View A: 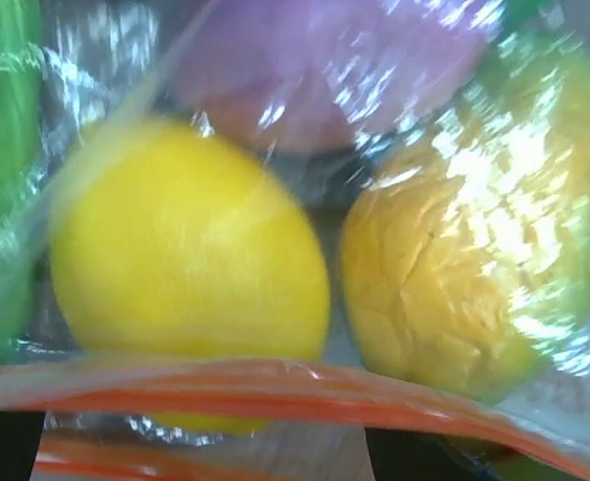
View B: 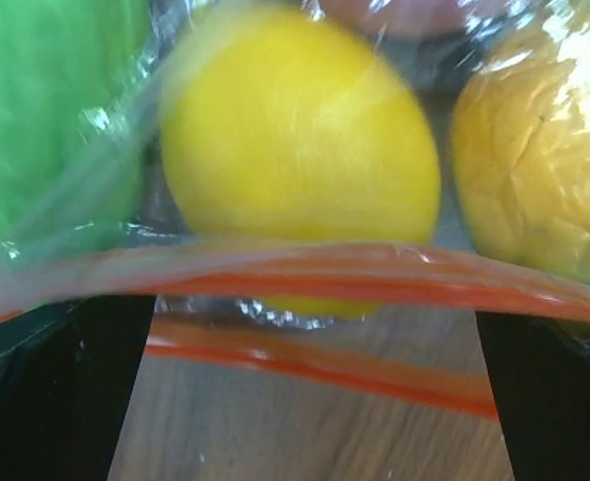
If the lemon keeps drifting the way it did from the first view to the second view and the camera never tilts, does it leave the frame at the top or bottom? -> Top
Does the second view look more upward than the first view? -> No
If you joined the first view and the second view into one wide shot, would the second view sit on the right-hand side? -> No
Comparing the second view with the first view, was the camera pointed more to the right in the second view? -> No
